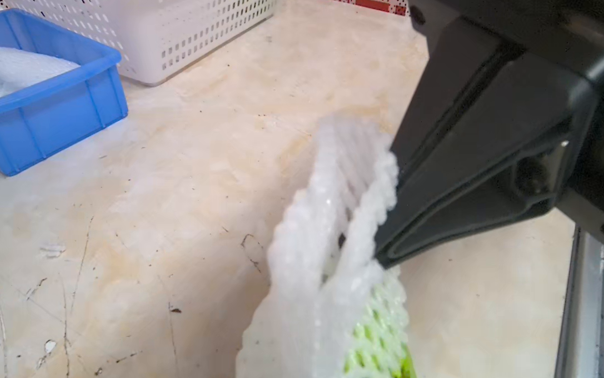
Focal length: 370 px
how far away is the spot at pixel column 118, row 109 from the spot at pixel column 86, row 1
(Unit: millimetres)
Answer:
Roughly 95 mm.
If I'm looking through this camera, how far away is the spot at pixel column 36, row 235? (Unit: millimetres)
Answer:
Roughly 269 mm.
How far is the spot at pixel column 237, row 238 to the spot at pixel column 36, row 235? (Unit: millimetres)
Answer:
Roughly 144 mm.
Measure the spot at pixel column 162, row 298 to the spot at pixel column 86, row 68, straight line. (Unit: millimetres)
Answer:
Roughly 210 mm.
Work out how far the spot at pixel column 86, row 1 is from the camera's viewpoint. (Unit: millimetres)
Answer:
Roughly 360 mm.
